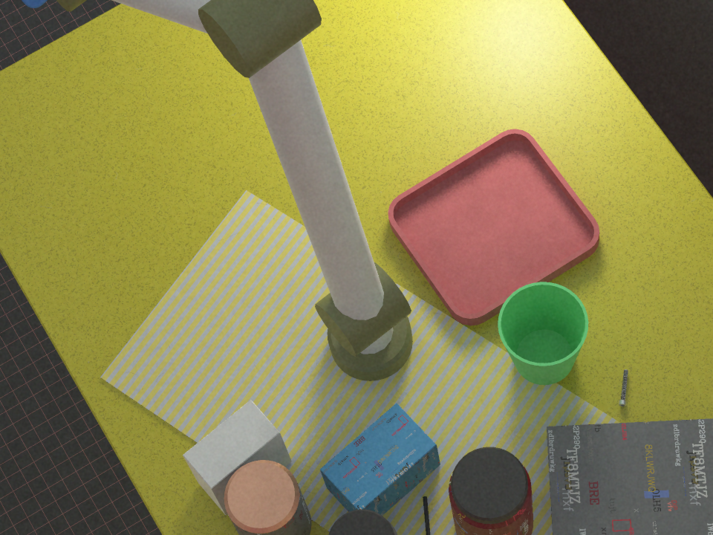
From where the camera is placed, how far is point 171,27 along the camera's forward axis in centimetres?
232.9

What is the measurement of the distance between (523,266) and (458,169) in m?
0.133

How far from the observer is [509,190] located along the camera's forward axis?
2.206 m

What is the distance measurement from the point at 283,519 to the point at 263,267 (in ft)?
1.095

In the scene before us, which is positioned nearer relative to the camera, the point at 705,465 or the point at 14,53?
the point at 705,465

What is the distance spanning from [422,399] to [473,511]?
0.730 ft

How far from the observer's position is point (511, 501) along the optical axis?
1926 millimetres

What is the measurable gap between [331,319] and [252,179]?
0.272m

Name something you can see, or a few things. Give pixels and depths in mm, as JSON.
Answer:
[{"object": "jar", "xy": [491, 494], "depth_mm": 1931}, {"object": "cup", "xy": [543, 331], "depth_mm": 2136}]

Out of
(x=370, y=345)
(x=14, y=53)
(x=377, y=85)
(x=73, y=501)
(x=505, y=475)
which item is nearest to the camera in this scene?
(x=505, y=475)

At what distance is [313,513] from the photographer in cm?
208.7

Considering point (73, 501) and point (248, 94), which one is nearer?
point (248, 94)

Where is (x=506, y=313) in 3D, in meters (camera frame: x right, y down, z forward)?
(0.152, 0.046, 2.065)

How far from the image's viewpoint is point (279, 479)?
1.989 meters

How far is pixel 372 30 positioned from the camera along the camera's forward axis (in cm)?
230.3

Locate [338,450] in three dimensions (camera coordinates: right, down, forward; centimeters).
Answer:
(-1.9, 18.9, 211.0)

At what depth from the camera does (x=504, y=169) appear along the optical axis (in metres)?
2.216

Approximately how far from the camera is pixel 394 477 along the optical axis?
2.024 m
